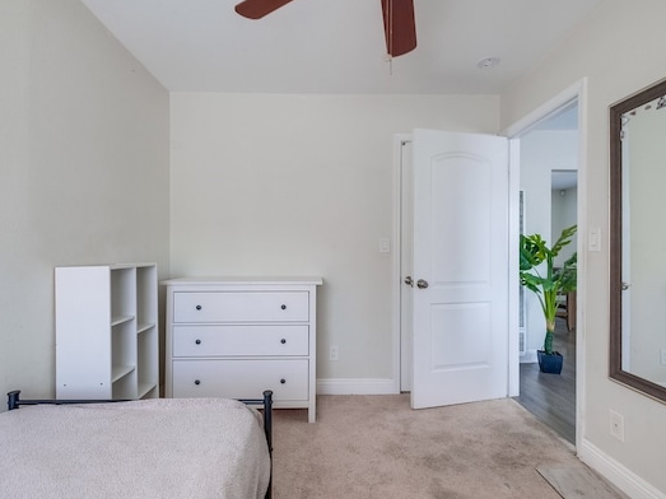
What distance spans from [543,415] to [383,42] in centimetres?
275

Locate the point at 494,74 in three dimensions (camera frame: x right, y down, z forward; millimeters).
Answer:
(1180, -1275, 2506)

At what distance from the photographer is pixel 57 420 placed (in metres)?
1.10

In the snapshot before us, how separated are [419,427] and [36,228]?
2398mm

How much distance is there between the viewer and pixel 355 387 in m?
2.74

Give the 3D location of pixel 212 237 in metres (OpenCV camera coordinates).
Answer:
(-1.00, -0.10, 2.75)

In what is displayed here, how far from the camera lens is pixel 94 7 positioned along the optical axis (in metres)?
1.81

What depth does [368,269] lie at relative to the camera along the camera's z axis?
279 centimetres

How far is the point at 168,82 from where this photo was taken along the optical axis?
102 inches

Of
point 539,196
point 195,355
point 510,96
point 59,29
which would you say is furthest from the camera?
point 539,196

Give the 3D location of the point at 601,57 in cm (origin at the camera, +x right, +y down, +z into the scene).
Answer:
(140, -100, 180)

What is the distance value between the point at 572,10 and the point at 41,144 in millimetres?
2732

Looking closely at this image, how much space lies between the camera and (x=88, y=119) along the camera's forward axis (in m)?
1.82

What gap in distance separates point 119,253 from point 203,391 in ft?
3.46

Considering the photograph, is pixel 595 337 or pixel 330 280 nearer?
pixel 595 337

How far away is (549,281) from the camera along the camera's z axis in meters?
3.31

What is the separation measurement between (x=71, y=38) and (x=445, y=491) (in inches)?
115

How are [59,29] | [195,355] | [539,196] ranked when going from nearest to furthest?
[59,29] < [195,355] < [539,196]

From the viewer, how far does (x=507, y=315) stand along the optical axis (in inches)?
106

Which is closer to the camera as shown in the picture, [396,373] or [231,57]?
[231,57]

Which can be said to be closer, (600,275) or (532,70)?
(600,275)

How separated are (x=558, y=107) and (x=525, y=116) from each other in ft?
1.02

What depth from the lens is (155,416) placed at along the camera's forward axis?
1136mm
